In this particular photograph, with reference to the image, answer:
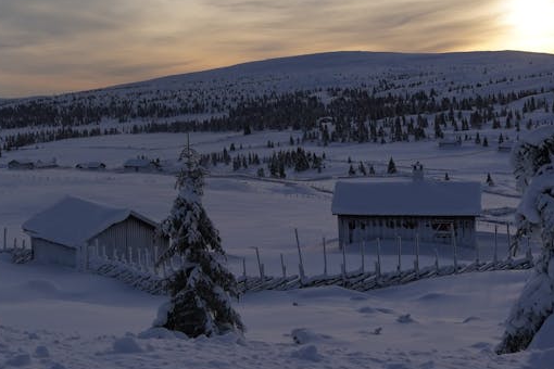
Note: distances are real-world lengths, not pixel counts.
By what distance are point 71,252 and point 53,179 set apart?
39.6 m

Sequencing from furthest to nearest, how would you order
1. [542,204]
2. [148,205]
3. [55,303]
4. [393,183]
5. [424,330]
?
[148,205] → [393,183] → [55,303] → [424,330] → [542,204]

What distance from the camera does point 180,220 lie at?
14659 millimetres

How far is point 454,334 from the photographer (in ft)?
52.9

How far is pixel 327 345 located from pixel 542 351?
4549 millimetres

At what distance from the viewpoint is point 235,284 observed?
1462 centimetres

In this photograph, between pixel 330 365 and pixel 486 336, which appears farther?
pixel 486 336

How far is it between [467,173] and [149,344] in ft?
214

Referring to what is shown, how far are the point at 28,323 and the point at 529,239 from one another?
35.8 feet

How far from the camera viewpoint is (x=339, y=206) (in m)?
35.2

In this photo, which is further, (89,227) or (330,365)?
(89,227)

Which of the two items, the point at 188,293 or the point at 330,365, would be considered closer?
the point at 330,365

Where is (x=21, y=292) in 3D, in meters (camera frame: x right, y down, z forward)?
(-8.78, 3.71, 21.87)

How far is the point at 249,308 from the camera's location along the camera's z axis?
21798mm

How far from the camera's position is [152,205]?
5110 cm

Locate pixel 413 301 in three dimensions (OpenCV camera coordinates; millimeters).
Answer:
(4437, 3852, 23123)

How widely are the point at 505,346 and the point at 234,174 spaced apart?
66.5 m

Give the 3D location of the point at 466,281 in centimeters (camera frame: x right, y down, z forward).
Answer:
(688, 353, 2579)

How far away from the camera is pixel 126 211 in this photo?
30.0m

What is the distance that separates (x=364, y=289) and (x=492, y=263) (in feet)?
19.7

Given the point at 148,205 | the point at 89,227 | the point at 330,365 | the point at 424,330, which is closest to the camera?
the point at 330,365

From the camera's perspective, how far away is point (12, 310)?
17.7 metres

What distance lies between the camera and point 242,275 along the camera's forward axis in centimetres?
2684
